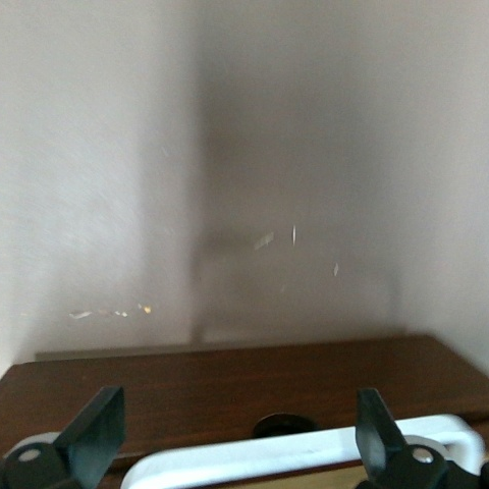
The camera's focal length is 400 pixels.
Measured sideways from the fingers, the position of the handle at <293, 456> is 2 centimetres right.
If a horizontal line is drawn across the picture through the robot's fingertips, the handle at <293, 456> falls below it.
